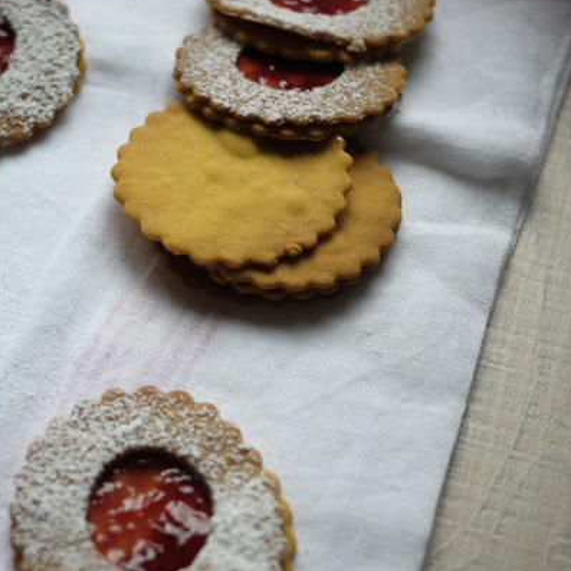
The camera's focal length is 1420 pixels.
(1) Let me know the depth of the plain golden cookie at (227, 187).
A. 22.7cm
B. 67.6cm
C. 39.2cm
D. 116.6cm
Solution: C. 39.2cm
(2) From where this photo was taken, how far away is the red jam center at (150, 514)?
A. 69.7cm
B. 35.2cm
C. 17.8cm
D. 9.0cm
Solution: B. 35.2cm
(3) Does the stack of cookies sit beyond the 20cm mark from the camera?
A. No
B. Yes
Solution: B. Yes
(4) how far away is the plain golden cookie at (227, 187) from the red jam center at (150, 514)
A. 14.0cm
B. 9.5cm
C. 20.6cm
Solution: B. 9.5cm
